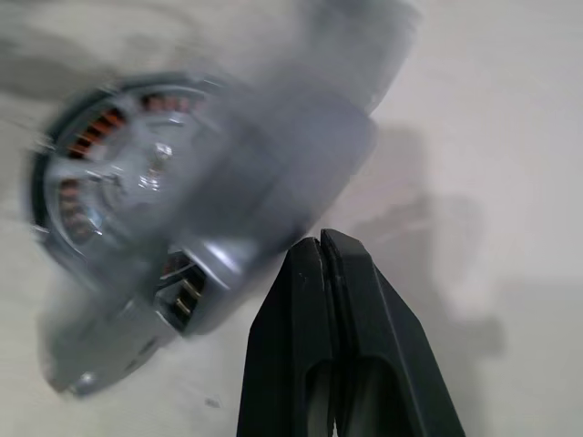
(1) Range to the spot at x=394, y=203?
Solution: 15.7 cm
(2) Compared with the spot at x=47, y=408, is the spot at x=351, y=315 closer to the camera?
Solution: Yes
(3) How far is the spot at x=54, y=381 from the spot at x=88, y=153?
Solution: 7.5 cm
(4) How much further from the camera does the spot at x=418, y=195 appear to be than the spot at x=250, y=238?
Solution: 8.2 cm
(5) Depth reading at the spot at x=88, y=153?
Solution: 11.3 cm
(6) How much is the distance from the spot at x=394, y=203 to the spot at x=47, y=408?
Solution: 14.6 cm
